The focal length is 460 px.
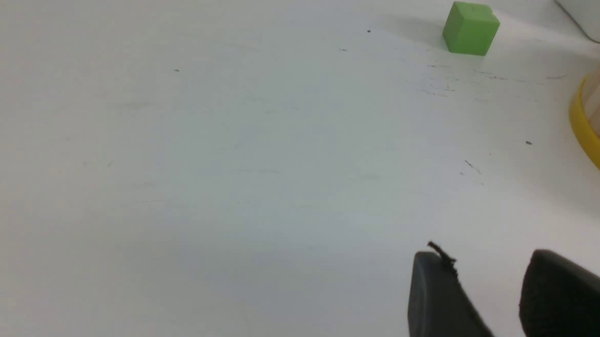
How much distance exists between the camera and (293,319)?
21.9cm

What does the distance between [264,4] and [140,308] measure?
33.5 cm

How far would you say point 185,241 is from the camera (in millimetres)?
243

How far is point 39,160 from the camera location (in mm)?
271

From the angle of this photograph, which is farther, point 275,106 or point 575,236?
point 275,106

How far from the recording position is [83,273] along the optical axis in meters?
0.223

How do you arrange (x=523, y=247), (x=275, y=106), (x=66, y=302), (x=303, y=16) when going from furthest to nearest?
(x=303, y=16), (x=275, y=106), (x=523, y=247), (x=66, y=302)

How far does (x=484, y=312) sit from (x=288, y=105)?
0.189 meters

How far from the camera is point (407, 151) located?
316 mm

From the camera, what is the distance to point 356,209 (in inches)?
10.70

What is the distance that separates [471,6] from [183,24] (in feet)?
0.824

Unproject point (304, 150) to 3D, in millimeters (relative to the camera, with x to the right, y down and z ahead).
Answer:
(3, -12, 304)

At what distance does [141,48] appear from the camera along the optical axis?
371 mm

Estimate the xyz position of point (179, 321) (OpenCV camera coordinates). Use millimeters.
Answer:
(-55, 70, 211)

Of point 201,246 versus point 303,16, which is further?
point 303,16

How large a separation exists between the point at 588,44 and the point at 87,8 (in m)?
0.485

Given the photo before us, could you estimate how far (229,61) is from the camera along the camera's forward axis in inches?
14.63

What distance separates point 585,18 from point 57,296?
0.513 meters

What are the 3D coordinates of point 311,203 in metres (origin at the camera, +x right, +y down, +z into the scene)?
(0.007, 0.021, 0.272)

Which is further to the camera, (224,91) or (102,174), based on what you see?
(224,91)

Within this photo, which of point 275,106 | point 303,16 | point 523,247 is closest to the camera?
point 523,247

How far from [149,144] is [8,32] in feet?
0.579

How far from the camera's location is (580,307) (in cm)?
9.5
